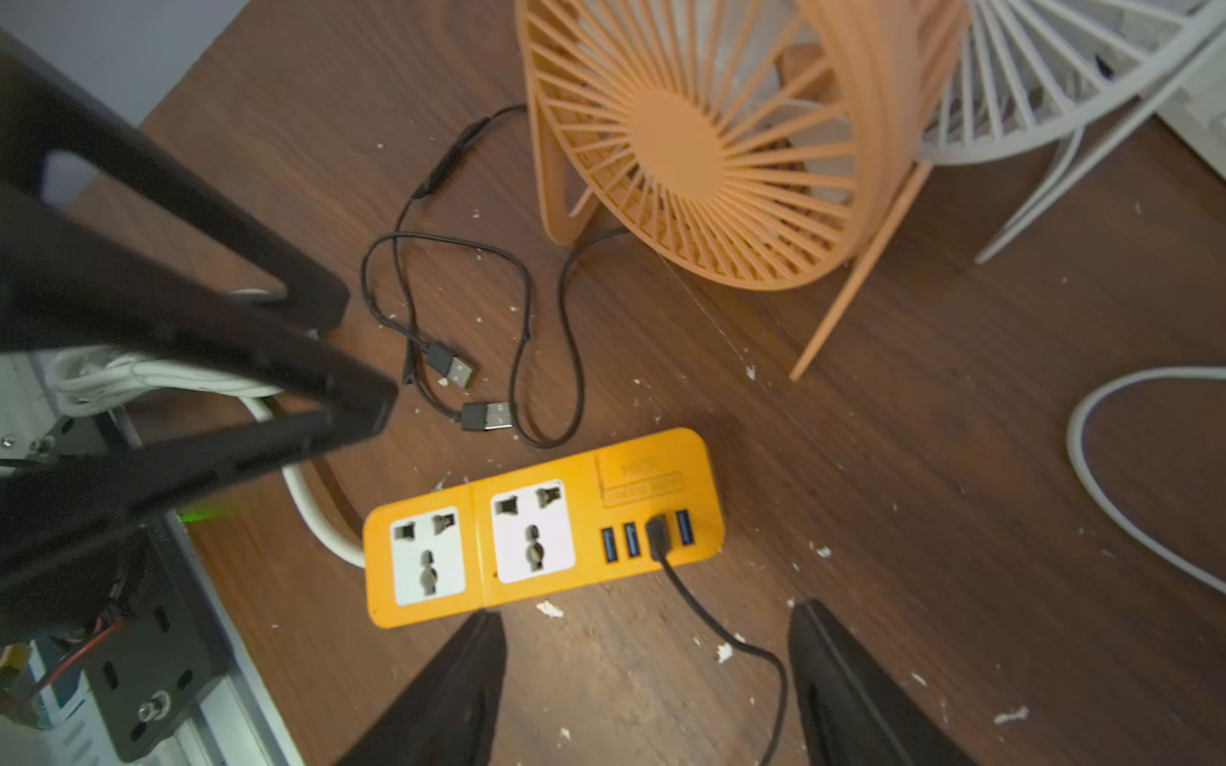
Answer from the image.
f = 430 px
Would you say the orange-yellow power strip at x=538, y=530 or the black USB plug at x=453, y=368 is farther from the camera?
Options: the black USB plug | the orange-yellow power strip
the black USB plug
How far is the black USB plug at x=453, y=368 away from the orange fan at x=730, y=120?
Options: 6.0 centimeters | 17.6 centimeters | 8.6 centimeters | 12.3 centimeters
17.6 centimeters
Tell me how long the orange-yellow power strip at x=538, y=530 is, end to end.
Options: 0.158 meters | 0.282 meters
0.158 meters
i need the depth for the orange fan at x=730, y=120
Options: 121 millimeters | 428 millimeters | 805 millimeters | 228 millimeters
121 millimeters
